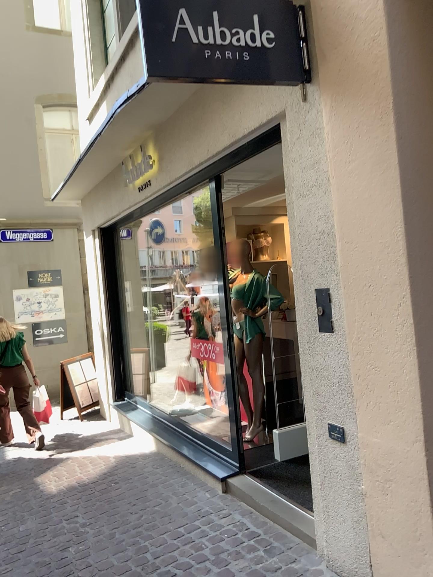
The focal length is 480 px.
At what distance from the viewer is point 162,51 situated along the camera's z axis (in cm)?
196

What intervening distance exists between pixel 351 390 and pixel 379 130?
108cm

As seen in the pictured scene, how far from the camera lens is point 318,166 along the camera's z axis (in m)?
2.19

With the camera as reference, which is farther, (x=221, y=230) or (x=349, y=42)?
(x=221, y=230)

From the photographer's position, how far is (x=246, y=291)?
4.10 meters

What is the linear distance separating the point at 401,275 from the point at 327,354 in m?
0.62

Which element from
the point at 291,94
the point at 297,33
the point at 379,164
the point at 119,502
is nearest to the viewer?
the point at 379,164

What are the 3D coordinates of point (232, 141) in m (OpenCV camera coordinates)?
(0.09, -0.88, 2.91)

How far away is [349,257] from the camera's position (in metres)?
2.02

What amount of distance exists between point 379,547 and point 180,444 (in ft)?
8.80

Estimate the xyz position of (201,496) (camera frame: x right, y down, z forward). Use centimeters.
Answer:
(-12, 148, 341)

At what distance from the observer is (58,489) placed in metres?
3.92

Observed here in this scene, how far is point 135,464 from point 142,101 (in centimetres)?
302

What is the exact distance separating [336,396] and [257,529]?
1148mm

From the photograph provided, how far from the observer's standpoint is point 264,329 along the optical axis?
13.6 ft

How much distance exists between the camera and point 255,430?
4.16m

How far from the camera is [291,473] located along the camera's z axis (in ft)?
11.1

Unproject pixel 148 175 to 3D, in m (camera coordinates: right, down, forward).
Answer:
(-0.58, -0.93, 4.04)

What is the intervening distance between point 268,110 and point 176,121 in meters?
1.26

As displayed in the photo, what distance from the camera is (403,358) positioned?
1.80m

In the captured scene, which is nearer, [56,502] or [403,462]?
[403,462]

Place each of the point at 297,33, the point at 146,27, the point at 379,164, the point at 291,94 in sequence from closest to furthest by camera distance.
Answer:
the point at 379,164, the point at 146,27, the point at 297,33, the point at 291,94
